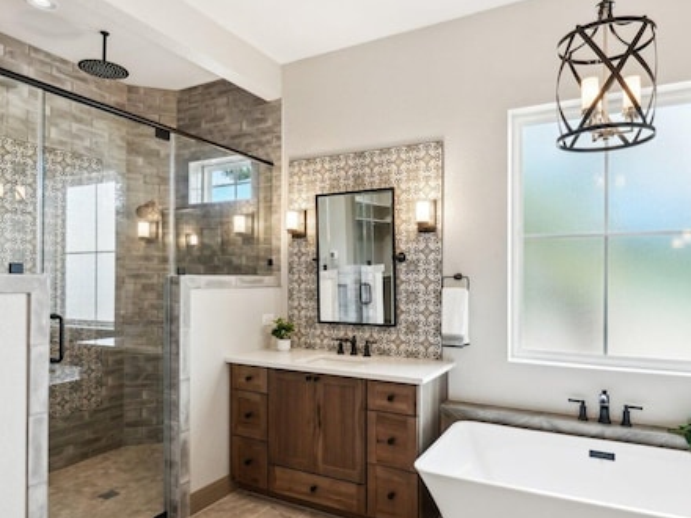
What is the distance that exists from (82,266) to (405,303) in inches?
80.9

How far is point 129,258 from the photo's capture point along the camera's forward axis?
303 centimetres

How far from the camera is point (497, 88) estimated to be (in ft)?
9.74

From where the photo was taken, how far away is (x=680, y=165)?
2556 mm

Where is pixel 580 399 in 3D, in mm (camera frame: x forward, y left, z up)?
(2626, -1363, -815)

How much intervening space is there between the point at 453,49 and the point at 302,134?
4.14ft

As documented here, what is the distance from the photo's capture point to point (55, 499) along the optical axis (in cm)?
263

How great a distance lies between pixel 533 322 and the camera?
2912 millimetres

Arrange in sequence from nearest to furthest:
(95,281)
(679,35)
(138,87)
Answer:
(679,35) → (95,281) → (138,87)

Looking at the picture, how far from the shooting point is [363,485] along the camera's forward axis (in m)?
2.66

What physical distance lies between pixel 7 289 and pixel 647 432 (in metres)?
3.09

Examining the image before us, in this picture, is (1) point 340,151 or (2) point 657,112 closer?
(2) point 657,112

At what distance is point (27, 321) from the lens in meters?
2.08

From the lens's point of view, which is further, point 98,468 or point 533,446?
point 98,468

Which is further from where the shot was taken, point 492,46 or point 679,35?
point 492,46

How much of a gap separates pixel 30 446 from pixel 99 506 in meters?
0.99

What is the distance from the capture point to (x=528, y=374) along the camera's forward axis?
2785mm

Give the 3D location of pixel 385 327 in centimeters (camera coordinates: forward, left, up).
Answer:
(325, -29, -48)

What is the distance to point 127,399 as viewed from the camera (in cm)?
314

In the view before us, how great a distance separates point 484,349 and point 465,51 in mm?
1934

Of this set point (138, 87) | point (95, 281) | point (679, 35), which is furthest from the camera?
point (138, 87)

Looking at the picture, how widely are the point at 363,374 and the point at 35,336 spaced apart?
160cm

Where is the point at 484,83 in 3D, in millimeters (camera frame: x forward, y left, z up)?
(3014, -892, 1111)
